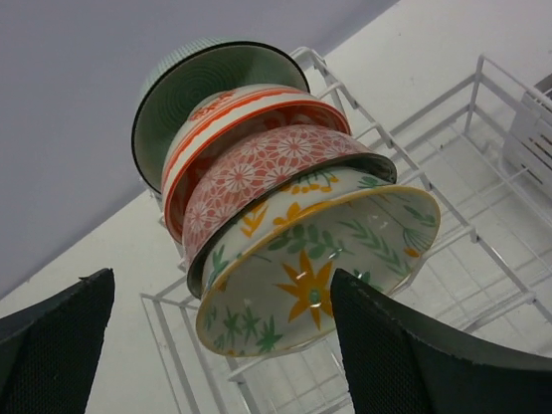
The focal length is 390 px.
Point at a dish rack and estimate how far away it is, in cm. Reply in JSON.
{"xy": [278, 410], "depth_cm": 44.2}
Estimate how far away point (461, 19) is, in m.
0.484
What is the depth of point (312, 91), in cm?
54.8
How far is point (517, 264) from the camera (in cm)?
38.6
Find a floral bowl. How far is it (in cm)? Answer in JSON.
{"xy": [266, 304], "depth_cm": 22.2}
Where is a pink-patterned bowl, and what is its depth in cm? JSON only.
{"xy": [257, 166], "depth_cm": 15.6}
